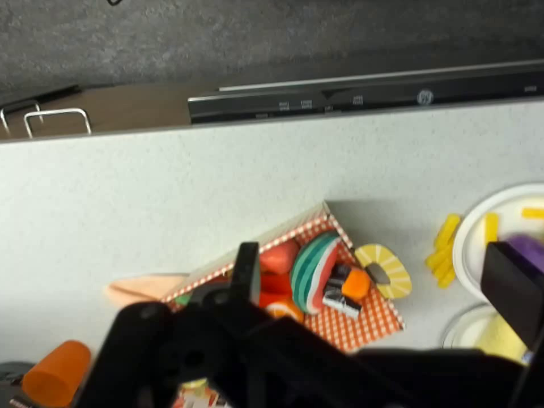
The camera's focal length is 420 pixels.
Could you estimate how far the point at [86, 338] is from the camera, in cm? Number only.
71.6
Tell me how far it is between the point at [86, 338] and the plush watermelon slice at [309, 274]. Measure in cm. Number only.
42.9
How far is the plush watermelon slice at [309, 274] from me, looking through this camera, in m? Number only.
0.529
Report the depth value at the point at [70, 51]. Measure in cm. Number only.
136.5
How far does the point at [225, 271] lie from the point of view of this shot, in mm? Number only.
513
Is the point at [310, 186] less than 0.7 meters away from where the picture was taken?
Yep
